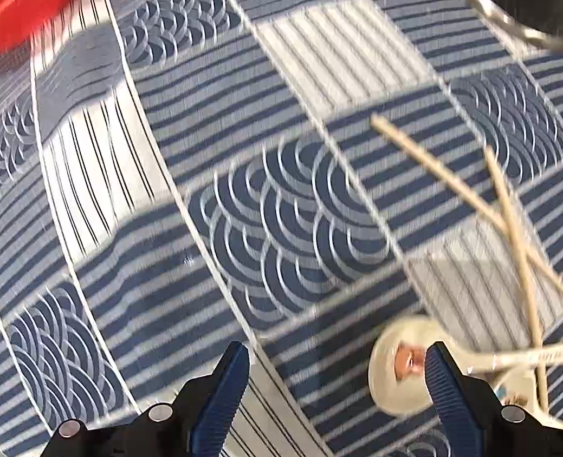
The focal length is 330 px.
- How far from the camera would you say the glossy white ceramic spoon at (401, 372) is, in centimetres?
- 12.3 cm
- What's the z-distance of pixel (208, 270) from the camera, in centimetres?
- 13.6 cm
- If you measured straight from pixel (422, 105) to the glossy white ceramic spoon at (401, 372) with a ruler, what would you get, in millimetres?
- 125 mm
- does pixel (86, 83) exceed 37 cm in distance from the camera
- no
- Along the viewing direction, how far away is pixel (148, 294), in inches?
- 5.3 in
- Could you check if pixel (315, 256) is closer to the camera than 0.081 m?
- no
